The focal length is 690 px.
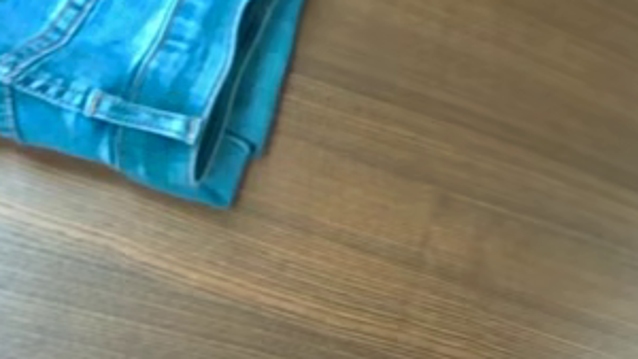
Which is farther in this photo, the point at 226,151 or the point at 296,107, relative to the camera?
the point at 296,107

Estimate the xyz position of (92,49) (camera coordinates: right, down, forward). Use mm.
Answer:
(-105, -61, 341)

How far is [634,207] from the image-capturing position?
44.0 cm

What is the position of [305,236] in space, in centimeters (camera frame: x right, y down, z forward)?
(-0.7, 3.2, 38.7)

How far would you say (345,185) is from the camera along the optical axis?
0.40 meters

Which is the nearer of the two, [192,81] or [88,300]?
[192,81]

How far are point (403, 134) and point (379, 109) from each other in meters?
0.02

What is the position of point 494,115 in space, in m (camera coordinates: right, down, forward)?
(0.113, -0.041, 0.435)

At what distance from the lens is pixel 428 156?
0.42 meters

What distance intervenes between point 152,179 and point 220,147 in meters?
0.05

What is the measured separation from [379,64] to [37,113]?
0.643 feet

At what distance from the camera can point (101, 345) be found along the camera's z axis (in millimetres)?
351

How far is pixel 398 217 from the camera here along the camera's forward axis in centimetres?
40.2

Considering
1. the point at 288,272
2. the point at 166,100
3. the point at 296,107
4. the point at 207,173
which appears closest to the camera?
the point at 166,100

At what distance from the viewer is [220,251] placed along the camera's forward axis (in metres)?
0.38

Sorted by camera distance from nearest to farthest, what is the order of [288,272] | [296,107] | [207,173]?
[207,173], [288,272], [296,107]

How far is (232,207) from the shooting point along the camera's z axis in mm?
383

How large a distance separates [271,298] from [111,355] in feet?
0.27

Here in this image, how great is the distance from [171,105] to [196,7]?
57 mm

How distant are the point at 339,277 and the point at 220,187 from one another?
0.08 metres

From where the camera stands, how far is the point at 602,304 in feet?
1.36

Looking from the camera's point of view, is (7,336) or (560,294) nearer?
(7,336)

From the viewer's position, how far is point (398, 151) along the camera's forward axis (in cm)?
41.4
